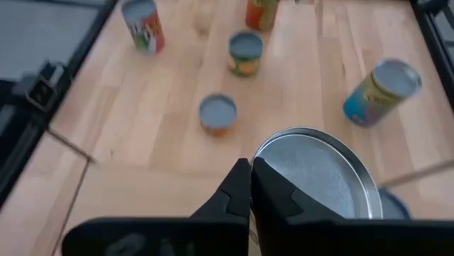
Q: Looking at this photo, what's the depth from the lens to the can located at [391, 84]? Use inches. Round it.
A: 13in from the camera.
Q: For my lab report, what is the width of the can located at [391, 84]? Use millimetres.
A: Somewhere near 61mm.
